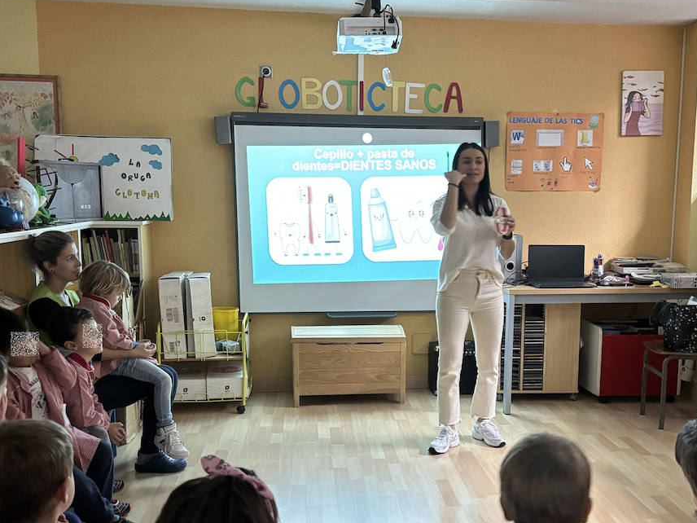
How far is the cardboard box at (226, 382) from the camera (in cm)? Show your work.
Endpoints: (224, 361), (224, 399)
True span ≈ 23.8 cm
Span in pixels = 399 - 361 = 38 px
Focal length ≈ 780 px
Depth = focal length × true span / span in pixels = 780 × 23.8 / 38 = 488.5 cm
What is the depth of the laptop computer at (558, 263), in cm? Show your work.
Endpoints: (526, 267), (583, 267)
True span ≈ 36.4 cm
Span in pixels = 583 - 526 = 57 px
Depth = focal length × true span / span in pixels = 780 × 36.4 / 57 = 498.1 cm
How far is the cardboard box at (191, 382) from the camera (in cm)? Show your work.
Endpoints: (190, 361), (190, 402)
True span ≈ 24.4 cm
Span in pixels = 402 - 361 = 41 px
Depth = focal length × true span / span in pixels = 780 × 24.4 / 41 = 464.2 cm
